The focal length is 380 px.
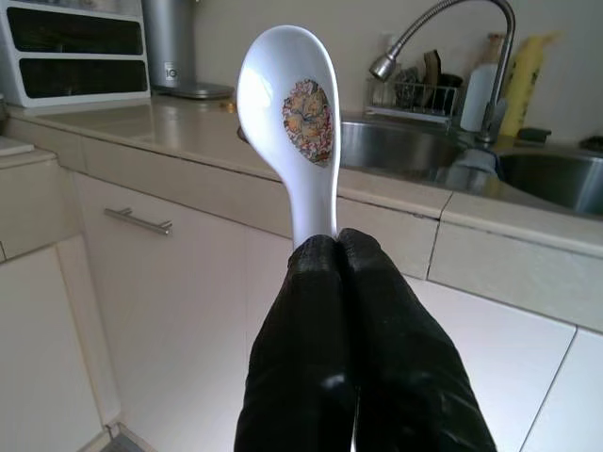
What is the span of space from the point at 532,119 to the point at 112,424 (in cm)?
122.4

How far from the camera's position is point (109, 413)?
96.0cm

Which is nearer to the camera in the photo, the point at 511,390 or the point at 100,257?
the point at 511,390

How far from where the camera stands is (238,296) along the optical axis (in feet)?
1.932

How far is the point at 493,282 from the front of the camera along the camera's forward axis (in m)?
0.375

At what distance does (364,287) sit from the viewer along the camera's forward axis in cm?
7.1

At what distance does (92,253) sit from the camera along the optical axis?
781 millimetres

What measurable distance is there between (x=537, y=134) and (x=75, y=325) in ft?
3.455

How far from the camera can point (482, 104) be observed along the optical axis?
0.774 m

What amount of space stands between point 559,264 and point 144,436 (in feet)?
3.328

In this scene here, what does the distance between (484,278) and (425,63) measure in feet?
1.911

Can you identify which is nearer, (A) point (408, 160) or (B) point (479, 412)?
(B) point (479, 412)

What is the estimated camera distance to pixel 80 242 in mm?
787

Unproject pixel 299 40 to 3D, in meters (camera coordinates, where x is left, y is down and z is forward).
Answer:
(0.001, -0.063, 0.132)

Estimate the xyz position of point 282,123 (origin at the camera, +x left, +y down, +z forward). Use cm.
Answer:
(0.7, -3.7, 14.5)

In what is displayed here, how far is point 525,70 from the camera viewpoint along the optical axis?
736mm

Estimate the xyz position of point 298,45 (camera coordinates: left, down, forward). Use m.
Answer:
(0.001, -0.062, 0.134)

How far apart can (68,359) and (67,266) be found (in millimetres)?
222

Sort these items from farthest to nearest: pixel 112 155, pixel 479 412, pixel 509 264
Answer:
1. pixel 112 155
2. pixel 509 264
3. pixel 479 412

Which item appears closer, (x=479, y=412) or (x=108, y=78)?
(x=479, y=412)

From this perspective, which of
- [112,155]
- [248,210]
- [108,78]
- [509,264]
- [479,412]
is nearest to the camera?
[479,412]

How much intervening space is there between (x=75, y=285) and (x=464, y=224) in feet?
2.582

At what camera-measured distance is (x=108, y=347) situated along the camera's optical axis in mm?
886
